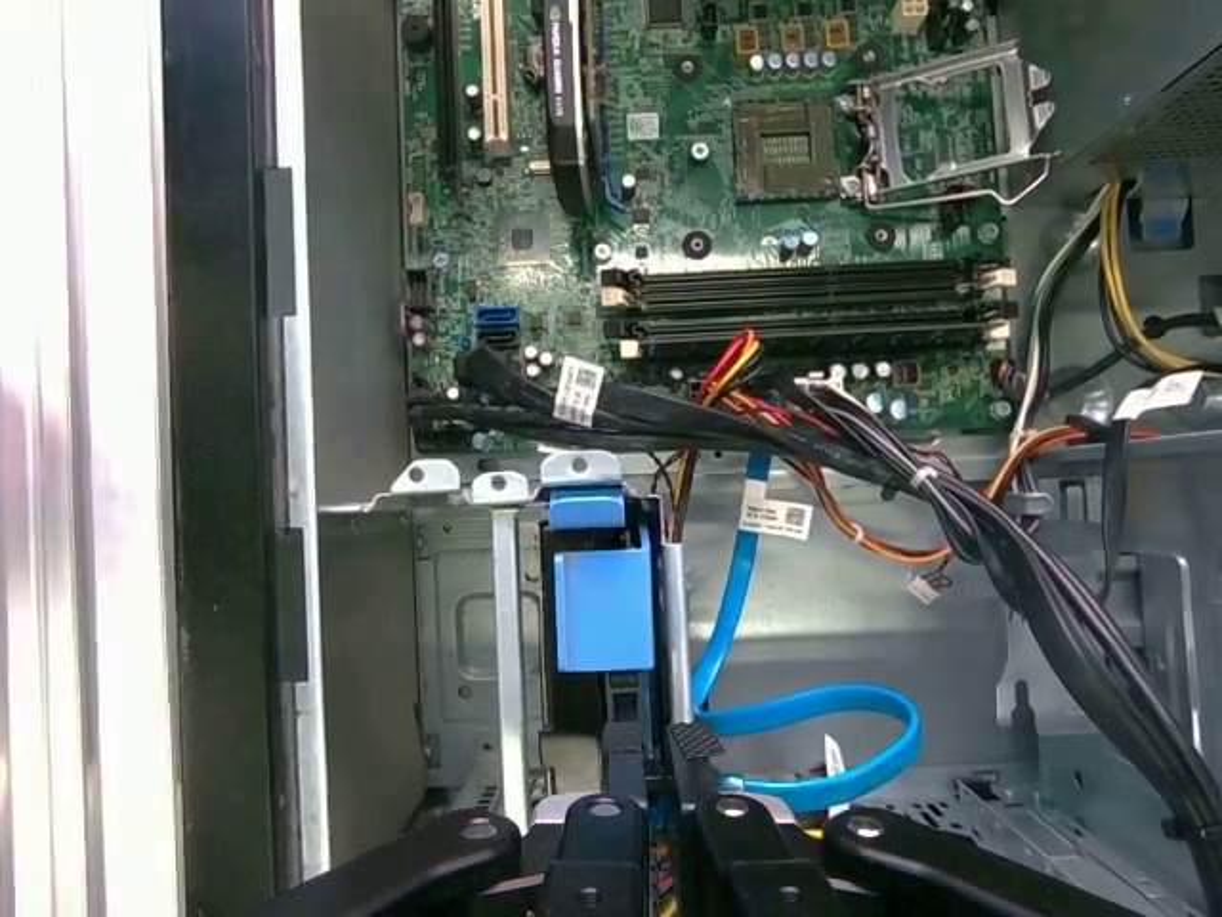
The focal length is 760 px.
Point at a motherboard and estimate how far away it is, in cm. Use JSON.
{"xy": [642, 182], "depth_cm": 31.1}
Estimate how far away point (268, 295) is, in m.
0.156
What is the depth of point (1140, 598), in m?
0.293
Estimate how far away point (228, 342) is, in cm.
15.2
